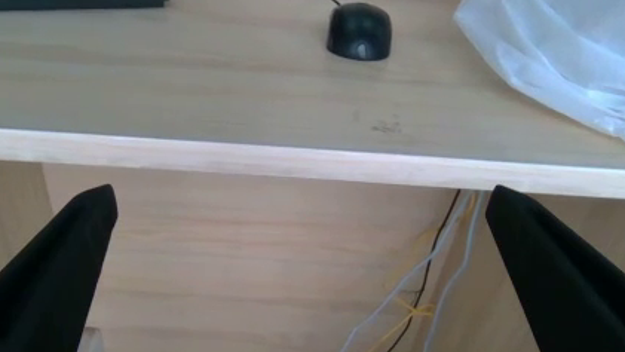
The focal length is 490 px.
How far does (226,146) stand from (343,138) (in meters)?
0.062

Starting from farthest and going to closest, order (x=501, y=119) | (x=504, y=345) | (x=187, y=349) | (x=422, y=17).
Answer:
1. (x=187, y=349)
2. (x=504, y=345)
3. (x=422, y=17)
4. (x=501, y=119)

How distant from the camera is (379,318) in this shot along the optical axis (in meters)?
1.006

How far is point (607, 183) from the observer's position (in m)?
0.272

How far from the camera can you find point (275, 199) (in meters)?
0.858

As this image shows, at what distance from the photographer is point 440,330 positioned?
950 mm

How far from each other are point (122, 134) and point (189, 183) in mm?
611

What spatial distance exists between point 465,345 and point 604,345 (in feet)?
2.751

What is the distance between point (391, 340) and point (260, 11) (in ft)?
2.655

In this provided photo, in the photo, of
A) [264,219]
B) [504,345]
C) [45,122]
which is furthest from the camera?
[264,219]

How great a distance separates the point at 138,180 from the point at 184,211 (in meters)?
0.099

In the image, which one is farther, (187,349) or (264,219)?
(187,349)

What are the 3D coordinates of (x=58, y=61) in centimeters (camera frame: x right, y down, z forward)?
(-16.8, -7.5, 30.7)

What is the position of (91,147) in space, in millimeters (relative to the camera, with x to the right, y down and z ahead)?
(-108, -14, 225)

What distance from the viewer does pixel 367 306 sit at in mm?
1006

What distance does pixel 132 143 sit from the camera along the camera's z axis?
0.226 metres

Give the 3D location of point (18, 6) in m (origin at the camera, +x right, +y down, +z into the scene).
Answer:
(-0.253, -0.146, 0.400)

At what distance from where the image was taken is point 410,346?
3.464 ft

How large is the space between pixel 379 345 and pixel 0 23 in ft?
3.063

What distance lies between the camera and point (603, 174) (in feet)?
0.875

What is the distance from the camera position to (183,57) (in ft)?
1.117

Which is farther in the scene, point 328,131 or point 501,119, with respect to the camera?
point 501,119

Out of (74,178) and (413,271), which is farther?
(413,271)
